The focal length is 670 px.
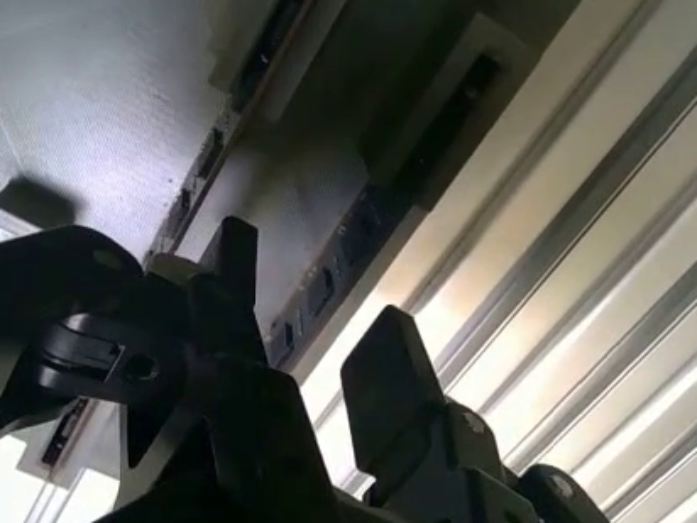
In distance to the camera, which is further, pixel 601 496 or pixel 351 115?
pixel 601 496

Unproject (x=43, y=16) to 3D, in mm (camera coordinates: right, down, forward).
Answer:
(-64, -51, 137)

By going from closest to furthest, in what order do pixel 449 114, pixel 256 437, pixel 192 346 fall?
pixel 256 437 → pixel 192 346 → pixel 449 114

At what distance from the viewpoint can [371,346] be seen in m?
0.147

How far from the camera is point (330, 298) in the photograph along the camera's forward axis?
15.2 centimetres

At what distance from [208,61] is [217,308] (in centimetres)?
6.1

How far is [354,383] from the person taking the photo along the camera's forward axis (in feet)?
0.478

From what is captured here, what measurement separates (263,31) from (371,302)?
81mm

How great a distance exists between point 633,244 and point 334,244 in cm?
7.8

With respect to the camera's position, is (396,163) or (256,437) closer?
(256,437)

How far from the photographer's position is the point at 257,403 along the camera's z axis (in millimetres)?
88

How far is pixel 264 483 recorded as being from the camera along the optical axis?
75mm

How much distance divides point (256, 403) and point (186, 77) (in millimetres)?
86

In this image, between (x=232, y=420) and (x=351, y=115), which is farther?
(x=351, y=115)

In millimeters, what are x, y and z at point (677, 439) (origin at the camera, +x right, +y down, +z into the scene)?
(100, 54, 209)

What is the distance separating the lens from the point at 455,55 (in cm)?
12.7

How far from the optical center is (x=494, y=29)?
0.126 metres

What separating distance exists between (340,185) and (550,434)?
0.105 m

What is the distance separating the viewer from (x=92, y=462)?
18.7 cm

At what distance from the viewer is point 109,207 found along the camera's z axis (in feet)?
0.511

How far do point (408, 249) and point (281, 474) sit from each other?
103 mm

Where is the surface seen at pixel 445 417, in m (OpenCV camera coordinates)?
(0.016, 0.027, 0.114)

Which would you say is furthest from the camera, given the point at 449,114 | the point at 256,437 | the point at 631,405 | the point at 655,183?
the point at 631,405
